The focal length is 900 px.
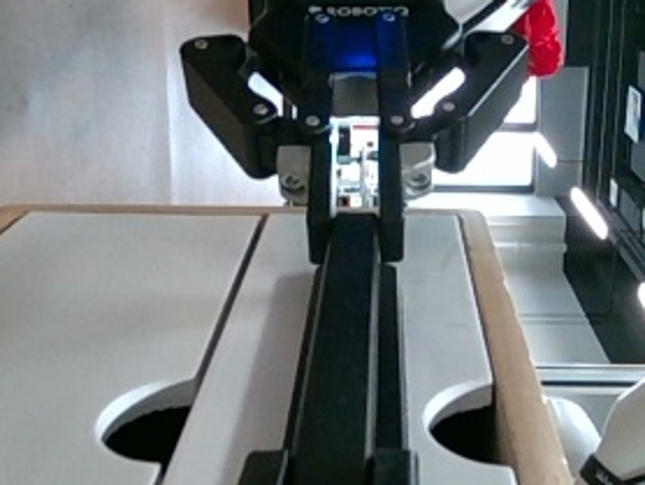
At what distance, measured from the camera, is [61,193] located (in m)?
0.470

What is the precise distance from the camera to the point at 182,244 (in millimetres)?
351

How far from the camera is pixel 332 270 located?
0.232m

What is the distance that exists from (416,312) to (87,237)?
0.474ft

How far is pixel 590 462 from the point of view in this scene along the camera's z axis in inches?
32.16

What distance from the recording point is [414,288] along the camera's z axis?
1.012ft

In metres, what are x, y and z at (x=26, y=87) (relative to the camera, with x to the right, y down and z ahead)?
(-0.135, -0.072, 0.419)

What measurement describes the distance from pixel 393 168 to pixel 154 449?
10.6cm

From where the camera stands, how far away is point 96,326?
0.287m

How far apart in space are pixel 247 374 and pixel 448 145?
4.46 inches

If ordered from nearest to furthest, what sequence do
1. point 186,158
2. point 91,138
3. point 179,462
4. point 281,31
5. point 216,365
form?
point 179,462
point 216,365
point 281,31
point 91,138
point 186,158

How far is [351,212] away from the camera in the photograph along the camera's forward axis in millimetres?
267

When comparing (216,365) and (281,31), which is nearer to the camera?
(216,365)

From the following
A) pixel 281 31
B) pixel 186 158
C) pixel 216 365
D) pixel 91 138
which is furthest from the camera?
pixel 186 158

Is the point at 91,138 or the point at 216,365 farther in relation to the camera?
the point at 91,138

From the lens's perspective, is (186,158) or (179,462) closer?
(179,462)

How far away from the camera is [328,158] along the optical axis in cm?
27.8

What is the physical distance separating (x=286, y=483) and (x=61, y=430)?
0.094m

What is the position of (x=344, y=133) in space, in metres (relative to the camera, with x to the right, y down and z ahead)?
(0.008, -0.036, 0.293)

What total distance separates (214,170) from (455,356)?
647 millimetres

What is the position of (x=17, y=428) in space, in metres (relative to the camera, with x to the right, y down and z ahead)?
(-0.075, 0.046, 0.234)

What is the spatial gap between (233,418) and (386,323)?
0.050m

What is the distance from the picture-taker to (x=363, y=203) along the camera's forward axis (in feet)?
0.896
